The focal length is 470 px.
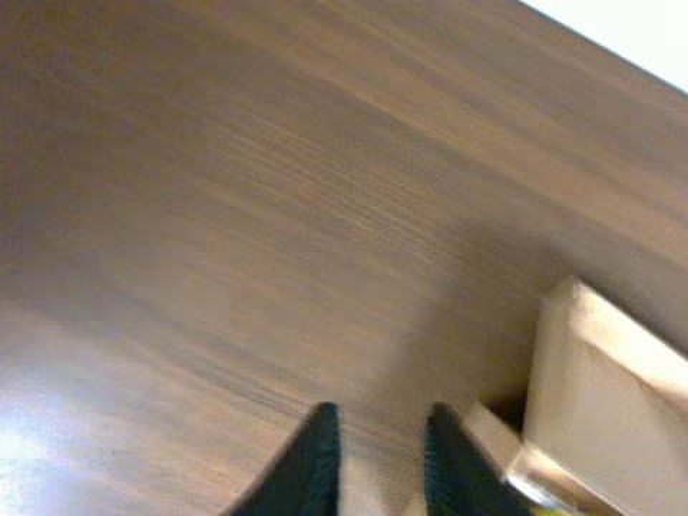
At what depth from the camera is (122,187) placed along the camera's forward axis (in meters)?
0.40

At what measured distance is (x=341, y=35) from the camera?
0.41 meters

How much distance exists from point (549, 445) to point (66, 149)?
43.5 cm

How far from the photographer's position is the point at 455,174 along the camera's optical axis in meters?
0.40

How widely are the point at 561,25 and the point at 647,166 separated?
153 millimetres

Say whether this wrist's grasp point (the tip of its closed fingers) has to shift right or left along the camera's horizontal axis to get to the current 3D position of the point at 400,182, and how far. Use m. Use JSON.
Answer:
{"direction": "right", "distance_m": 0.041}

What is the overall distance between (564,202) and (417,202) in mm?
133

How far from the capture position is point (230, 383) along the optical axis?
39.6cm

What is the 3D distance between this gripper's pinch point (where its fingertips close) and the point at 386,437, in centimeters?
32.4

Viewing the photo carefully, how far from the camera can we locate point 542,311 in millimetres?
398

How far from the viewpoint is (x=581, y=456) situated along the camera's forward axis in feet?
1.01

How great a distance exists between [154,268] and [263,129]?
5.76 inches

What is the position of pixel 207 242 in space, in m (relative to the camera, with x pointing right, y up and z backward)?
(-0.112, 0.013, -0.400)

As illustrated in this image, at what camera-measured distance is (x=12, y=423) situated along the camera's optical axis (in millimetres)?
395

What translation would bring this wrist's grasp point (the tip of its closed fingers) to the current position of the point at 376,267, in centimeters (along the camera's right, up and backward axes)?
(1.9, 2.6, -30.4)

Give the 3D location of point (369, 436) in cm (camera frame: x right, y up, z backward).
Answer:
(2.2, -15.2, -39.5)

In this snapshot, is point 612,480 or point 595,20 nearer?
point 612,480

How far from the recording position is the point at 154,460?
1.292ft

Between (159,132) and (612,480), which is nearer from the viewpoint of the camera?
(612,480)

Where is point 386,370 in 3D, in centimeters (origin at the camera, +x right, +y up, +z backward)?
(3.7, -9.6, -39.6)

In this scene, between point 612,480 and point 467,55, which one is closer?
point 612,480

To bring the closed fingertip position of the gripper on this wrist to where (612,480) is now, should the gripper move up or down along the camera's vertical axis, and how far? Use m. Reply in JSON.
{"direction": "down", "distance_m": 0.122}

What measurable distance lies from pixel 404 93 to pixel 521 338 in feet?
0.78

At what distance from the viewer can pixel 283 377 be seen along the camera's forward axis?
1.300 ft

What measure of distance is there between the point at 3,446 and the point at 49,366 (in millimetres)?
71
